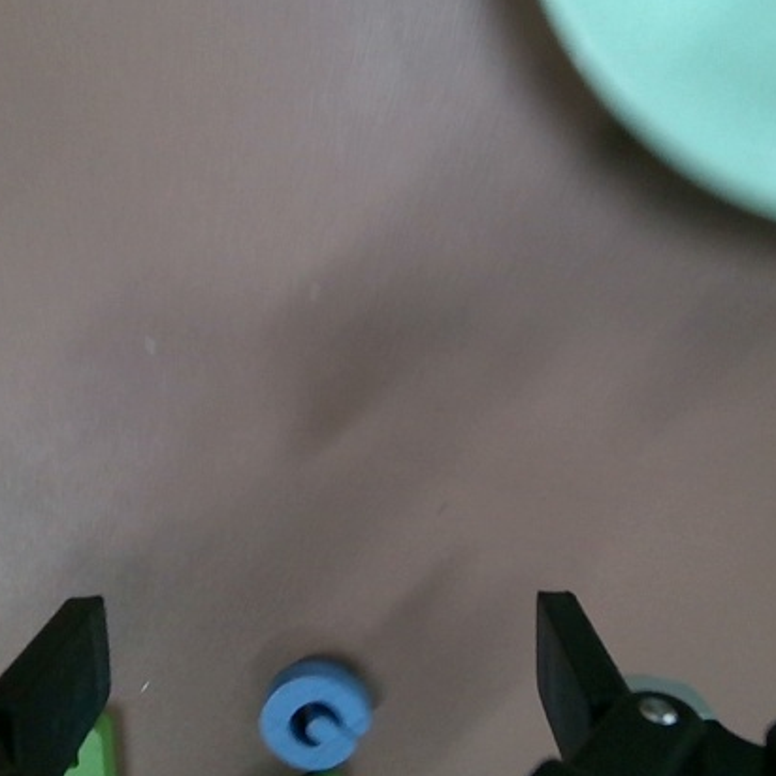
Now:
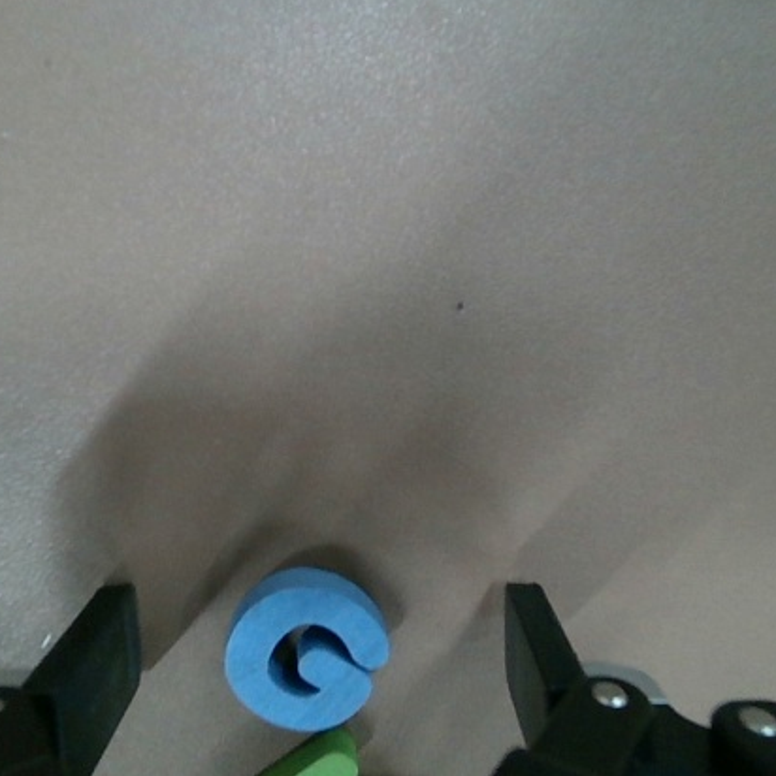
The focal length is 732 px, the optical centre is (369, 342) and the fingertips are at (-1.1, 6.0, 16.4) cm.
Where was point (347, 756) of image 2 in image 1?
out of view
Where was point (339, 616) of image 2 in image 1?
[339, 698]
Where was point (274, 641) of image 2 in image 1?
[294, 709]
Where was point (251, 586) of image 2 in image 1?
[283, 669]
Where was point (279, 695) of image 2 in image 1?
[293, 745]
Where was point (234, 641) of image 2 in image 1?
[268, 705]
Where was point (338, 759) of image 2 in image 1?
out of view
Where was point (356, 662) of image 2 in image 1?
[347, 729]
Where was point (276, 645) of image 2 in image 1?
[295, 712]
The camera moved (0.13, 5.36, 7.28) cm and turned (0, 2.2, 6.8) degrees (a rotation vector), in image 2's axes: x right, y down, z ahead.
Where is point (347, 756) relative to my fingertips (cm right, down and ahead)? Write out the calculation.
Match in image 1: out of view, so can't triangulate
Depth ≈ 15.0 cm
Right of the camera = (x − centre x) × depth ÷ focal length = (347 − 369) × 15.0 ÷ 732 = -0.5 cm
Down from the camera = (y − centre y) × depth ÷ focal length = (756 − 342) × 15.0 ÷ 732 = 8.5 cm
From the fingertips = (right, down, depth) − fingertips = (-0.5, 8.5, 15.0) − (-1.1, 6.0, 16.4) = (0.6, 2.5, -1.4) cm
Between the fingers? no
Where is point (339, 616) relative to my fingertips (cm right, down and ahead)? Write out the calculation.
Match in image 1: (339, 698)
Lens distortion: small
With the camera's turn undone = (339, 698) rotated by (0, -2.2, -6.8) degrees = (353, 701)
Disparity in y = 701 − 616 = 85 px
Pixels from centre = 701 − 342 = 359 px
Depth = (focal length × move down − pixels from centre × move ahead) ÷ disparity = (732 × 5.36 − 359 × 7.28) ÷ 85 = (3923.52 − 2613.52) ÷ 85 = 1310 ÷ 85 = 15.4 cm
Right of the camera = (x − centre x) × depth ÷ focal length = (339 − 369) × 15.4 ÷ 732 = -0.6 cm
Down from the camera = (y − centre y) × depth ÷ focal length = (616 − 342) × 15.4 ÷ 732 = 5.8 cm
From the fingertips = (right, down, depth) − fingertips = (-0.6, 5.8, 15.4) − (-1.1, 6.0, 16.4) = (0.5, -0.2, -1.0) cm
Between the fingers? yes
